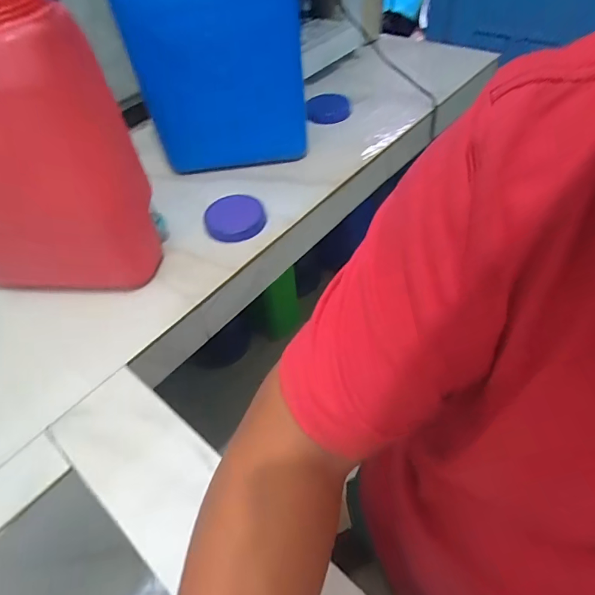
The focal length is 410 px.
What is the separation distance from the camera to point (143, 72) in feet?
3.113

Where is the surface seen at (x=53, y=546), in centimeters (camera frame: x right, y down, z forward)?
(-32.7, 33.4, 54.8)

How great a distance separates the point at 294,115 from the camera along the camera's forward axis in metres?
1.352

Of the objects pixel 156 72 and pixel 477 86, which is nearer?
pixel 156 72

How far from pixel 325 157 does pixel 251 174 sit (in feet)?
0.630

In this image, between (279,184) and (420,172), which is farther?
(279,184)

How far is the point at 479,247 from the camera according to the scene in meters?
0.187

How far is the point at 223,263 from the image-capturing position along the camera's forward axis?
71.9 cm

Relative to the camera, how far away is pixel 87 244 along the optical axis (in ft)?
2.212

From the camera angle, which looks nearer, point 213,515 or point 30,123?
point 213,515

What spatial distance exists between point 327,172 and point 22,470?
2.606 ft

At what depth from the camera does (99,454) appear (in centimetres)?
53.0

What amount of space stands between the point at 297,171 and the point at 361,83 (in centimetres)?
56.0

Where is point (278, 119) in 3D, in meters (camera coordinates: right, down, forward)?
(-0.063, -0.577, 1.327)

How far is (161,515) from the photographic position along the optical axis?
0.469 m

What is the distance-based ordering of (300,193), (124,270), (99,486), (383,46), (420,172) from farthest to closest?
(383,46) > (300,193) > (124,270) > (99,486) > (420,172)

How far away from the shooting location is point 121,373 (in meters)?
0.609

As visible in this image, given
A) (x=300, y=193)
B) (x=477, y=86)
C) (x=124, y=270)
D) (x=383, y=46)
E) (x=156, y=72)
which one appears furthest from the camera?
(x=383, y=46)

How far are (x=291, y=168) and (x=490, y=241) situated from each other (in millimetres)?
786

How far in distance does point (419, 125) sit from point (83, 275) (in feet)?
2.683

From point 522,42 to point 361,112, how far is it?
1749mm

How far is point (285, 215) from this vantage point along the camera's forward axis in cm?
79.7

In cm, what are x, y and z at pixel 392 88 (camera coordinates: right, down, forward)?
(25.0, -55.0, 107.7)
